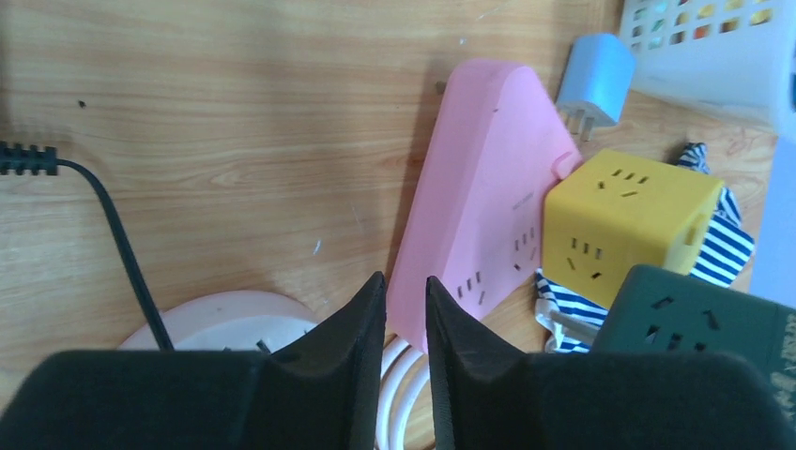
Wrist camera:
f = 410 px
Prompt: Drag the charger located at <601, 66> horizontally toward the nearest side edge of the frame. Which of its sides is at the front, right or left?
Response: right

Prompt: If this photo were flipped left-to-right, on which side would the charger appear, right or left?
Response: left

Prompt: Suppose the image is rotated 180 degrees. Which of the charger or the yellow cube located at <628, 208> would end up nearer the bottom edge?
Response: the charger

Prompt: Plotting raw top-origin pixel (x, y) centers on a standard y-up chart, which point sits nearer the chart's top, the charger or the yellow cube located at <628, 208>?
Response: the yellow cube

